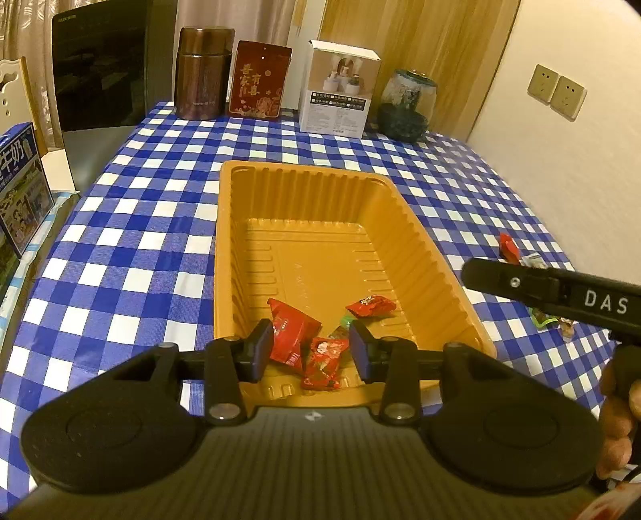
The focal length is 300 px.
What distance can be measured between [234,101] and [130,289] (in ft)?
1.475

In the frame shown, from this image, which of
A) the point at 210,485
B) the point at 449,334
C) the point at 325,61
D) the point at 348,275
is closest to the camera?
the point at 210,485

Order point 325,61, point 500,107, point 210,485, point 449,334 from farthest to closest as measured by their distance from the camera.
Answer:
point 500,107
point 325,61
point 449,334
point 210,485

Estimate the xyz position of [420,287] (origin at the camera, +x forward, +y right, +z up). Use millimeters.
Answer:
(289, 109, -35)

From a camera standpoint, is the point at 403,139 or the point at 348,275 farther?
the point at 403,139

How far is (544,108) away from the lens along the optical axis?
48.7 centimetres

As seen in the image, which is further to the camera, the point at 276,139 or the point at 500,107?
the point at 500,107

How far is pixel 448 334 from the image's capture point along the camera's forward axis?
24.7cm

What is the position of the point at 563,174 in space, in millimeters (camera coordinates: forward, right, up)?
(466, 552, 173)

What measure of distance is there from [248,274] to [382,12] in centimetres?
64.2

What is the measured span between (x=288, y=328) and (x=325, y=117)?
469mm

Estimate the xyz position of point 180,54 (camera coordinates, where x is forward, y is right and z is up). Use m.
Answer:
(0.439, -0.253, 0.381)

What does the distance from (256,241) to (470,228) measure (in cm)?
34.3

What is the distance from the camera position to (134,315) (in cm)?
23.0

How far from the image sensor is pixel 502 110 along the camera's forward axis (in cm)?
62.4

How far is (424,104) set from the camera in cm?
57.3

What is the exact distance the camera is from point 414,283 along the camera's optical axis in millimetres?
296

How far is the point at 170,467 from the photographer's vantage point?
4.0 centimetres

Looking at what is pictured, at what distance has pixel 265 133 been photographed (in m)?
0.536

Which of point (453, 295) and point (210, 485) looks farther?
point (453, 295)

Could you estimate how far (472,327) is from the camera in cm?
22.4

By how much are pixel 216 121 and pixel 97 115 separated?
432 mm
